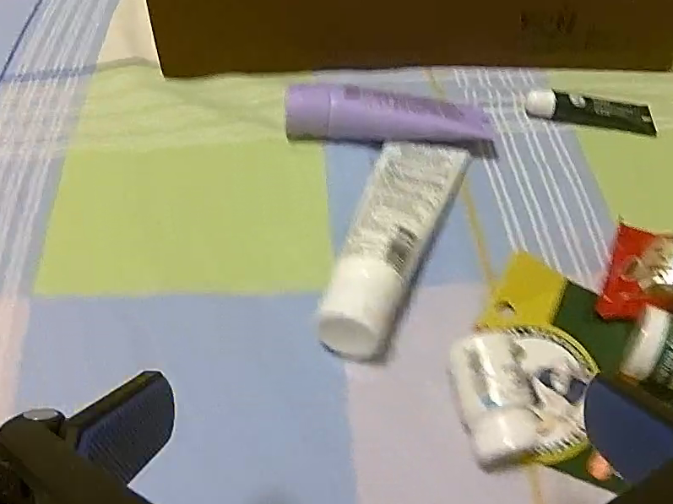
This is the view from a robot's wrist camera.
### Suppose the white tube at [415, 179] stays put and the small bottle at [668, 354] gets nudged toward it. Seen from the camera, does the small bottle at [668, 354] slide left or right?
left

### If you numbered the purple tube at [320, 111] and the small bottle at [668, 354] from left to right, which would get number 1: the small bottle at [668, 354] or the purple tube at [320, 111]?
the purple tube

### If the robot must leave behind whichever item appears nearer the top of the photo, which of the purple tube at [320, 111] or the small bottle at [668, 354] does it take?
the small bottle

